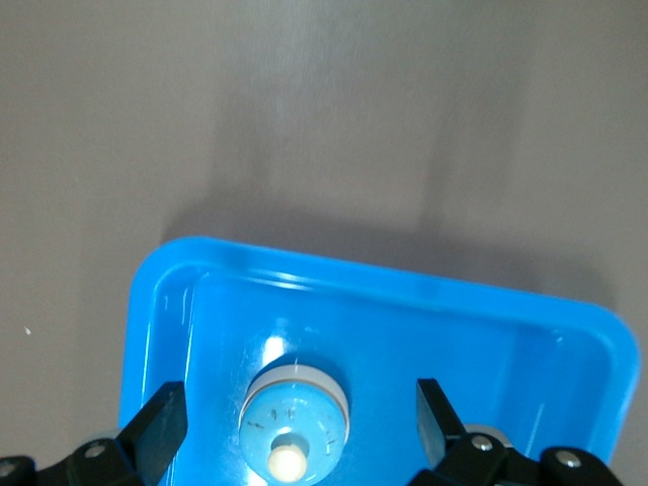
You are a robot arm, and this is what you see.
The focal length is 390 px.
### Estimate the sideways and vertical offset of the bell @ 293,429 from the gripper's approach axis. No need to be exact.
0.01 meters left; 0.04 meters down

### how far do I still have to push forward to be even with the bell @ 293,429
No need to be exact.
0.03 meters

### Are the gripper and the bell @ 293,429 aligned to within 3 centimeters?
No

